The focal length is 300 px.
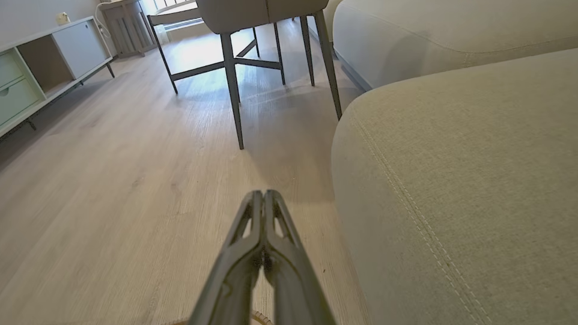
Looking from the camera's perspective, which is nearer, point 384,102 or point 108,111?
point 384,102

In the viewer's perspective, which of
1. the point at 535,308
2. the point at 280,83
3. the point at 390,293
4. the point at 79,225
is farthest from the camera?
the point at 280,83

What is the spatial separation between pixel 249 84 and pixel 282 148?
70.9 cm

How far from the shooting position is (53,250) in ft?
2.658

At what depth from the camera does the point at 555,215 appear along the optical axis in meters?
0.248

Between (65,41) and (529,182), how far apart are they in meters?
2.421

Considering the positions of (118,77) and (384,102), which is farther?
(118,77)

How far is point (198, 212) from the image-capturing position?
0.843 metres

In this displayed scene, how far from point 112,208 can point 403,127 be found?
921 mm

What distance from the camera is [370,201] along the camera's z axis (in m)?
0.383

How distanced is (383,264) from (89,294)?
68.7 cm

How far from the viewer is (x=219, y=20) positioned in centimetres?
86.7

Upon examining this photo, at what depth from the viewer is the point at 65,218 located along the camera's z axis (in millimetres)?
930

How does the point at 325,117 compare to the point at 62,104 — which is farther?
the point at 62,104

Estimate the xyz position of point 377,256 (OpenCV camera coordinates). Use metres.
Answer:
(0.107, 0.116, 0.382)

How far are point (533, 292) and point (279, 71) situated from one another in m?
1.610

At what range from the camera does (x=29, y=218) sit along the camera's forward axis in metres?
0.961

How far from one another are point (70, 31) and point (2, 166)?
105.7 cm

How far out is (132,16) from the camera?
2829 mm

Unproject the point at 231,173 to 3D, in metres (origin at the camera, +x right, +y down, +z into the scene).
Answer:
(-0.189, 0.037, 0.965)

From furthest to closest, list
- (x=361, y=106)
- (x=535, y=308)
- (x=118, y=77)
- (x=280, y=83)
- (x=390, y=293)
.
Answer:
(x=118, y=77) → (x=280, y=83) → (x=361, y=106) → (x=390, y=293) → (x=535, y=308)

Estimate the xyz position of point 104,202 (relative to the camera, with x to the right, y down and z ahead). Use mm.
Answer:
(-625, 138, 959)

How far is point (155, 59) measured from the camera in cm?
264.6
